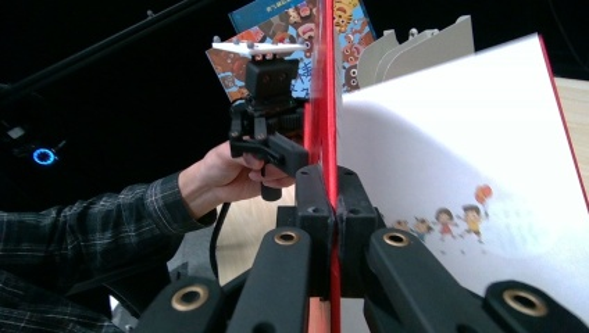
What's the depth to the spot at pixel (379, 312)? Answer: The spot at pixel (379, 312) sits about 6.7 cm away.
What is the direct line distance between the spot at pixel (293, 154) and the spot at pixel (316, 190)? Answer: Around 12.2 cm.
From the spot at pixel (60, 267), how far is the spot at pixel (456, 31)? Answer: Approximately 58.4 cm.
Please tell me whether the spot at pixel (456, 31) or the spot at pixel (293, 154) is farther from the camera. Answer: It's the spot at pixel (456, 31).
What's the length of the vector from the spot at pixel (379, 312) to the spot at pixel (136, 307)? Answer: They're about 58.7 cm apart.
